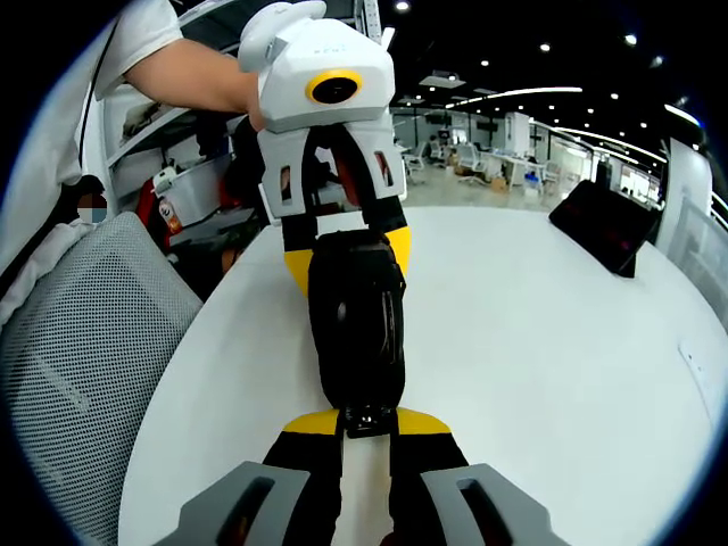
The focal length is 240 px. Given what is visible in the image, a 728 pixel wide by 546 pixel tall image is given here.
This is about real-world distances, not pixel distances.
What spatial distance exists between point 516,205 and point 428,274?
3342 millimetres

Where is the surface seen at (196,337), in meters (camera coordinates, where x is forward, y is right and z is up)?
(0.193, -0.170, -0.046)

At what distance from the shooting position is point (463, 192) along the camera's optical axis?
123.66 inches

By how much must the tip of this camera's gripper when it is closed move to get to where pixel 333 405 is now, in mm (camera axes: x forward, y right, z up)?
(-4, -22, -2)

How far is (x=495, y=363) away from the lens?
15.1cm

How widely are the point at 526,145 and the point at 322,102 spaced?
19.559 ft

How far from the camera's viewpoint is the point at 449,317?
0.640 feet

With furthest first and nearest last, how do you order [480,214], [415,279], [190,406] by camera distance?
1. [480,214]
2. [415,279]
3. [190,406]

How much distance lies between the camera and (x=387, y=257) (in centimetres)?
11.4

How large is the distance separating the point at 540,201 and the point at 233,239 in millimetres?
4035

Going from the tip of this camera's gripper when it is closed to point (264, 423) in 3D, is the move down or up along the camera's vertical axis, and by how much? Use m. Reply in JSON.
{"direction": "down", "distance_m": 0.023}

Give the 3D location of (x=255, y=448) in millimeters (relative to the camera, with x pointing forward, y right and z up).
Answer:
(111, -67, -95)

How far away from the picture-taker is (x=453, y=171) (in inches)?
160.06

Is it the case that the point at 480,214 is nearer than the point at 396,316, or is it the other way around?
the point at 396,316

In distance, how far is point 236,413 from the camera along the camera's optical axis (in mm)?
131

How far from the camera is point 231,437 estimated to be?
0.378 feet

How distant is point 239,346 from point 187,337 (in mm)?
74

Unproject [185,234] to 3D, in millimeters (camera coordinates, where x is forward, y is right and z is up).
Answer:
(915, -888, 273)

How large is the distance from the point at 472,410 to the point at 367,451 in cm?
6.8

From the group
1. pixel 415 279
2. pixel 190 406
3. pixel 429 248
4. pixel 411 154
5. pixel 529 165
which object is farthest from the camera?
pixel 411 154

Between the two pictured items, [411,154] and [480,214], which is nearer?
[480,214]

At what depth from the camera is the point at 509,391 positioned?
13.1 cm

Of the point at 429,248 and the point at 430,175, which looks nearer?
the point at 429,248

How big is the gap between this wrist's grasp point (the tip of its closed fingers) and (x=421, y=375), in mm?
42

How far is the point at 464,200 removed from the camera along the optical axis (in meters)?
2.776

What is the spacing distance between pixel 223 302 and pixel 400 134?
18.743 ft

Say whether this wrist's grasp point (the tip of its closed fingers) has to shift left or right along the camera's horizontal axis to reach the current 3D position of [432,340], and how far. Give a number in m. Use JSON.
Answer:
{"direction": "right", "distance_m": 0.046}
